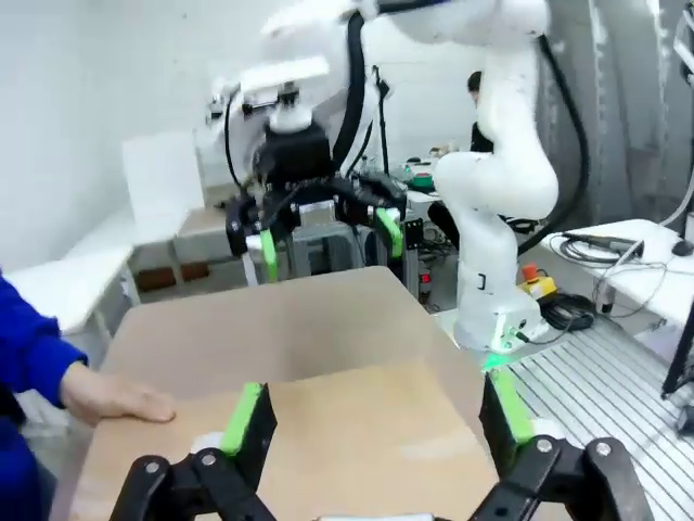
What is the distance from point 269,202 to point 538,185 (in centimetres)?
42.3

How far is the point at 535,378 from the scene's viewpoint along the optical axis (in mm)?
544

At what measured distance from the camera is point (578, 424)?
44.0 cm

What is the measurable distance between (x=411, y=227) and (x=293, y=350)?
0.973 meters

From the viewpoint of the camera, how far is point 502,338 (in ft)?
2.041

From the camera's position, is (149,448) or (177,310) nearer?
(149,448)

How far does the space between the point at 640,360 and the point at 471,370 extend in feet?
1.042

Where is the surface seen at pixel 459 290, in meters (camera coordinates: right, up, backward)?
(0.217, -0.038, -0.684)

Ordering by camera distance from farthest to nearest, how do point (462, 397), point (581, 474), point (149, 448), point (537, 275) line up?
point (537, 275)
point (462, 397)
point (149, 448)
point (581, 474)

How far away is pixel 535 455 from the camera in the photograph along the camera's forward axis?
0.081 metres

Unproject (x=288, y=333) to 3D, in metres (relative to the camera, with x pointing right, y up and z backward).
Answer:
(-0.087, -0.114, -0.686)

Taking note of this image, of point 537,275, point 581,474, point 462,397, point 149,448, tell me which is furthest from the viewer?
point 537,275

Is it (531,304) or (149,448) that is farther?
(531,304)

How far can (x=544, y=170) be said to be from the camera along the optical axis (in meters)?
0.544

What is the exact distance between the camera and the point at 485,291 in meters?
0.637

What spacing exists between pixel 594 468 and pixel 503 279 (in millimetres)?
600

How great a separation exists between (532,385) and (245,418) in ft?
1.770

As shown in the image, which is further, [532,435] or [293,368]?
[293,368]

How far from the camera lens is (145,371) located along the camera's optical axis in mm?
591

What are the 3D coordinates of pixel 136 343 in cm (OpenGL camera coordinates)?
(-38.6, -14.2, -67.5)

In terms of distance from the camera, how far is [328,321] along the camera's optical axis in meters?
0.719

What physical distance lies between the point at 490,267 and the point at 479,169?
162 millimetres

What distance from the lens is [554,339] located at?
61.5 cm
